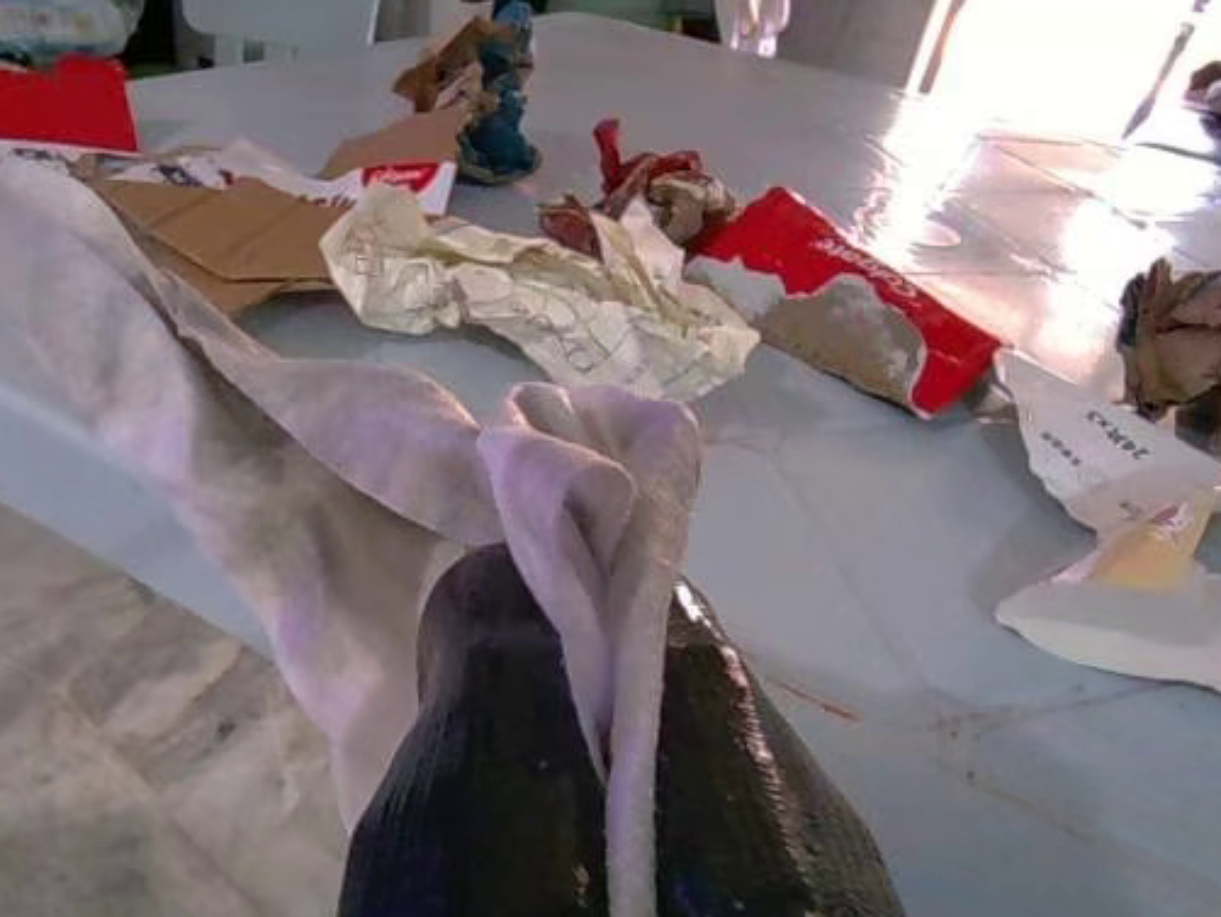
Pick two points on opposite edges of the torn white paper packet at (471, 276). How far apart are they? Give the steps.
True size ≈ 12.8 cm
Opposite edges: (324, 256), (739, 314)
Size in the image = √((739 − 324)² + (314 − 256)²) = 419 px
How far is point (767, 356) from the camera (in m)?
0.347
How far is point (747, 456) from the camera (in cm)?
29.1
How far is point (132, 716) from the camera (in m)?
1.064
